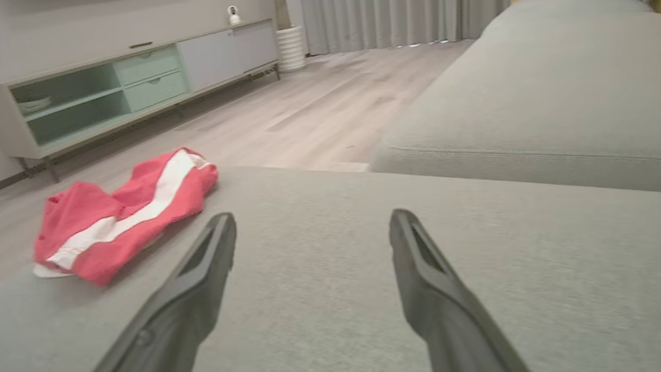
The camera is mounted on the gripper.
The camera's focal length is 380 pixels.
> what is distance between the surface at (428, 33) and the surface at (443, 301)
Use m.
3.86 metres
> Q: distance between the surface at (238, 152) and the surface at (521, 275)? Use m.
1.58 metres
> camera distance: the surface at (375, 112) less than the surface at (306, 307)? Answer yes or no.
no
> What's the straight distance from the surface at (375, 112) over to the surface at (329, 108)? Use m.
0.33 metres
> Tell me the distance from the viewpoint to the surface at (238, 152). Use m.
1.72 metres
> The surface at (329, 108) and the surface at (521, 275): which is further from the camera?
the surface at (329, 108)
